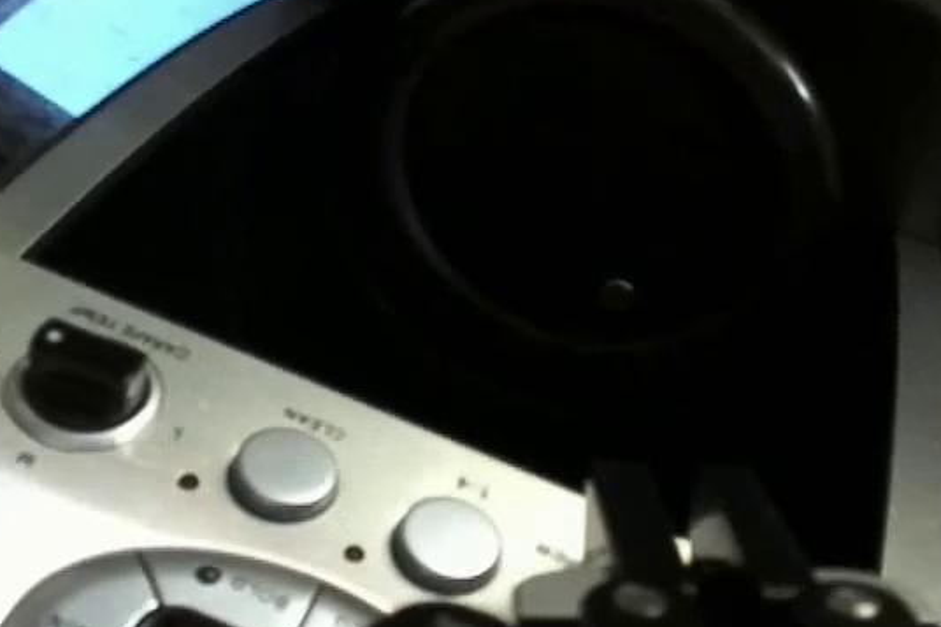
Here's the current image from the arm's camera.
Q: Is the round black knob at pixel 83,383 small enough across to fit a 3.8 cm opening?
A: yes
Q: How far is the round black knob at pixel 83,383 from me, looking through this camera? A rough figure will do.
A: 17 cm
